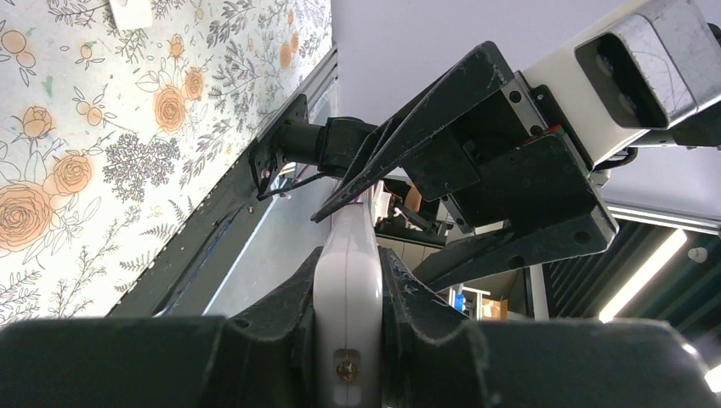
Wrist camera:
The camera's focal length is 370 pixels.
camera depth of the point at (x=682, y=168) = 30.5 in
dist the point at (x=279, y=53) to the point at (x=644, y=228) = 148.2 in
camera range to the point at (x=299, y=153) = 21.6 in
front-most of the point at (x=383, y=26), the point at (x=279, y=53) = the point at (x=279, y=53)
depth of the point at (x=615, y=95) = 6.1 in
direct distance the point at (x=383, y=26)–the point at (x=299, y=153) = 14.3 in
